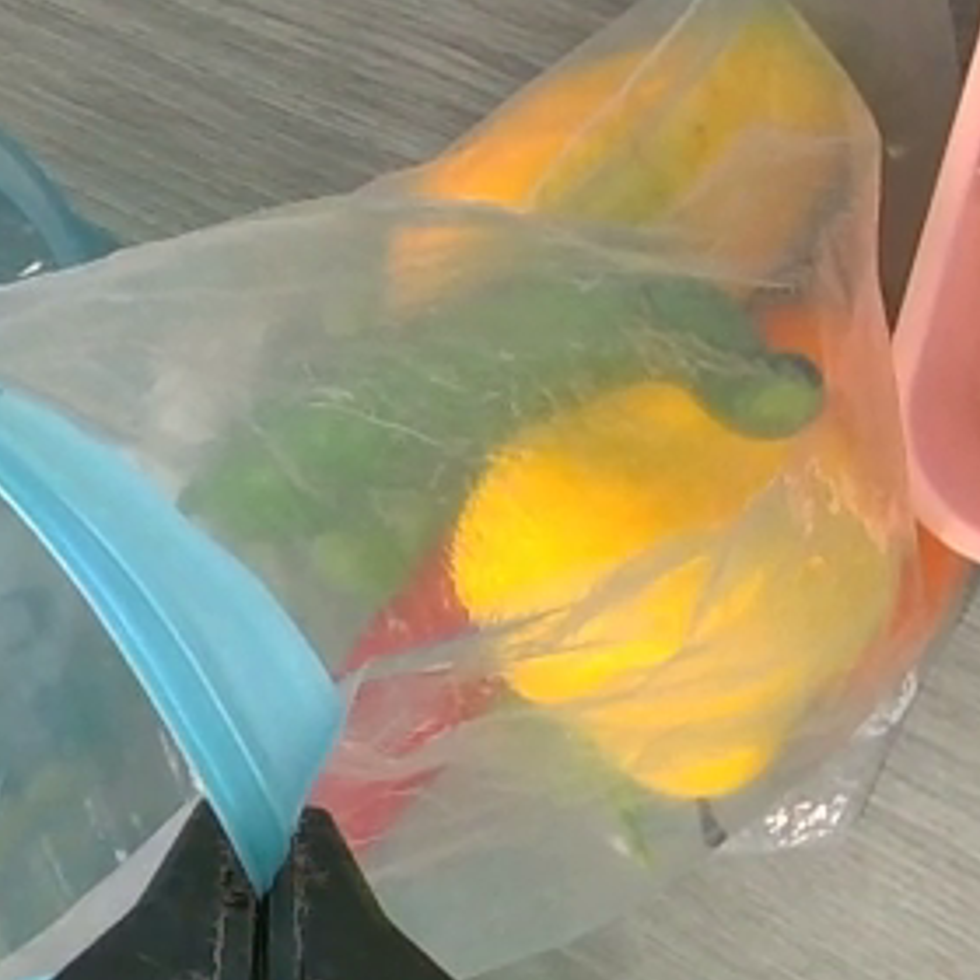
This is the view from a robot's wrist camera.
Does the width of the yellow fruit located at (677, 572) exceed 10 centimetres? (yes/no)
no
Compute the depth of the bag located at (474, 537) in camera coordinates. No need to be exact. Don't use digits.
twenty-two centimetres
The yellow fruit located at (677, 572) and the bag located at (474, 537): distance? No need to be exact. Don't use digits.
four centimetres
